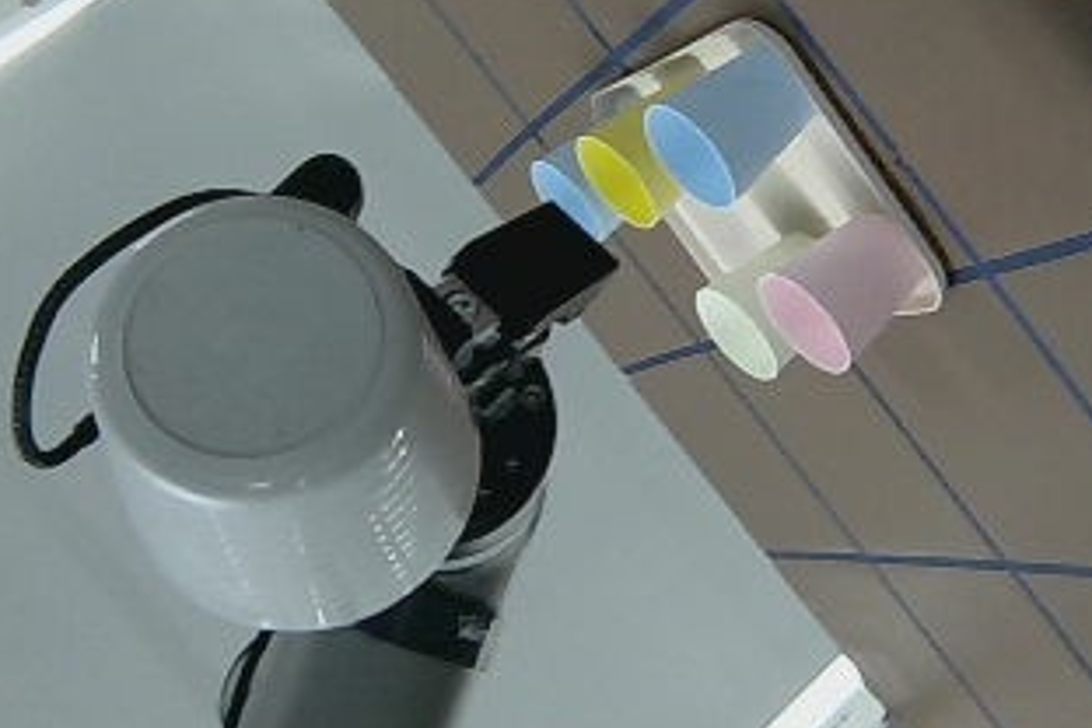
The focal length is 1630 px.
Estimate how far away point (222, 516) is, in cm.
42.8
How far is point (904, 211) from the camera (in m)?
0.99
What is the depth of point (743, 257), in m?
1.22
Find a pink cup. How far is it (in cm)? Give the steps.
Pixel: (845, 285)
Opposite edges: (789, 340), (901, 229)
Span in pixels = sqrt((901 - 789)**2 + (340 - 229)**2) = 158 px
Physical span ~ 10.1 cm
Depth = focal length * physical span / span in pixels = 1630 * 10.1 / 158 = 104.2 cm
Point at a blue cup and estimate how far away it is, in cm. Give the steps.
Pixel: (715, 134)
Opposite edges: (667, 171), (804, 80)
Span in pixels = sqrt((804 - 667)**2 + (171 - 80)**2) = 164 px
Physical span ~ 10.4 cm
Depth = focal length * physical span / span in pixels = 1630 * 10.4 / 164 = 103.4 cm
